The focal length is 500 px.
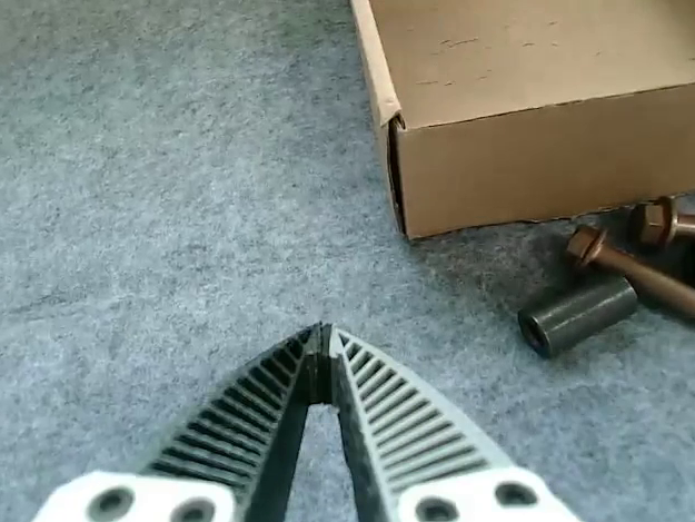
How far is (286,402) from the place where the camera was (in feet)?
0.335

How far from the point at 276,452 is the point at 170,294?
12.7cm

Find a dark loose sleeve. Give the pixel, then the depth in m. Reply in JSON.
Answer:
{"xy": [578, 314], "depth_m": 0.159}

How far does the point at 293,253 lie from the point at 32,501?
0.125 m

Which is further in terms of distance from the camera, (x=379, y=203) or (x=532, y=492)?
(x=379, y=203)

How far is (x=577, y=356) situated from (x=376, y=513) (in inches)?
4.41

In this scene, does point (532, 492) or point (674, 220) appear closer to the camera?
point (532, 492)

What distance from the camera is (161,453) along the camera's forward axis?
84 millimetres

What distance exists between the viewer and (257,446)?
3.49 inches

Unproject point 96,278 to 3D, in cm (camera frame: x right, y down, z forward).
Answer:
(-10.7, 0.8, 21.5)

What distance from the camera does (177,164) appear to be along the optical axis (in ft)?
0.788

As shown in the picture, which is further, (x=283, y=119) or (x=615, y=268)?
(x=283, y=119)

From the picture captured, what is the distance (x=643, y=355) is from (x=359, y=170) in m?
0.128

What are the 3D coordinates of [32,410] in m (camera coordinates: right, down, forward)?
(-0.118, 0.056, 0.189)

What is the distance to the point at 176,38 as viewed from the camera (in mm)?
291

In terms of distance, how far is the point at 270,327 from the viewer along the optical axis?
0.620 ft

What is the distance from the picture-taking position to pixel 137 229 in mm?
224

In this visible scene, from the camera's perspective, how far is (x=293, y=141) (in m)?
0.235
